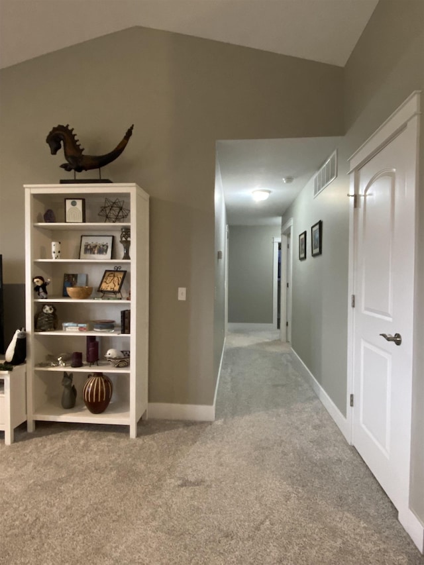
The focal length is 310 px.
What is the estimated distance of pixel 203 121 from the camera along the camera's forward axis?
259 cm

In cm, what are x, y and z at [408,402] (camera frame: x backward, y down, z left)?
(-150, 58, -95)

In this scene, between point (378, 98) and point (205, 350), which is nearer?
point (378, 98)

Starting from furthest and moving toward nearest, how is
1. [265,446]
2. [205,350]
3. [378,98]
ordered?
[205,350] > [265,446] > [378,98]

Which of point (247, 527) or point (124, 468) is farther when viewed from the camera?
point (124, 468)

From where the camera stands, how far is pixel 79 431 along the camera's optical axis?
2414 millimetres

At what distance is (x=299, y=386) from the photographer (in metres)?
3.45

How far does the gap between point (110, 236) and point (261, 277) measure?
4.98 metres

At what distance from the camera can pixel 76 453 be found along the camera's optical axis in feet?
6.93

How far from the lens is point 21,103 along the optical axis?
2727 millimetres

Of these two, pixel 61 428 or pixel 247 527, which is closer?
pixel 247 527

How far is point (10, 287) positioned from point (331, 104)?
3133mm

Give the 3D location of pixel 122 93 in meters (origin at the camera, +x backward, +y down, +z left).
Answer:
(-2.64, -1.61, 0.76)

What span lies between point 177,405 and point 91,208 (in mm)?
1821

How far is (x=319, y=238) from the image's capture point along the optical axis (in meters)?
3.09

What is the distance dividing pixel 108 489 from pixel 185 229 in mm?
1862

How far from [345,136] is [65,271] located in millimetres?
2559

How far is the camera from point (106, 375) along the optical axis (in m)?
2.71

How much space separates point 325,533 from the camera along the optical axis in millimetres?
1466

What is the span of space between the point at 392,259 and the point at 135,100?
7.73ft

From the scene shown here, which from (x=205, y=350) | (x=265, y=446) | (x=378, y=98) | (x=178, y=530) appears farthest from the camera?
(x=205, y=350)

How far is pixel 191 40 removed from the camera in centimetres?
257

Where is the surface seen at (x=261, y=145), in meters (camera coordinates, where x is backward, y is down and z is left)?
(-2.66, -1.17, -0.42)
